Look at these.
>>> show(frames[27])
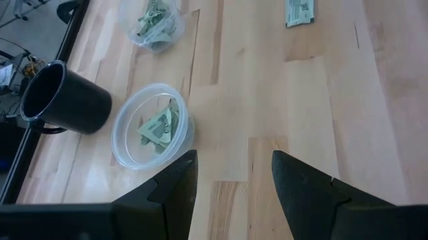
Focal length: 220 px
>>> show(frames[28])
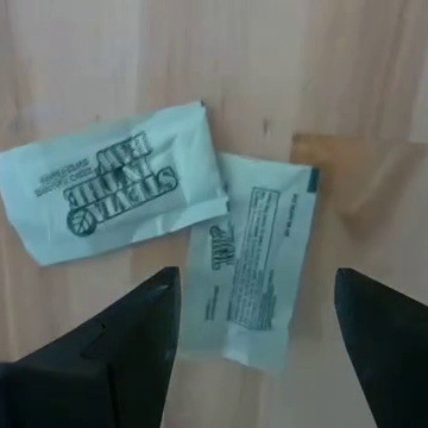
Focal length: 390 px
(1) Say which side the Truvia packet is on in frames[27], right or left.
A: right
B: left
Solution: A
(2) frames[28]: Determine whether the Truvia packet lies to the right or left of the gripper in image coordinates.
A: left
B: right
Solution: A
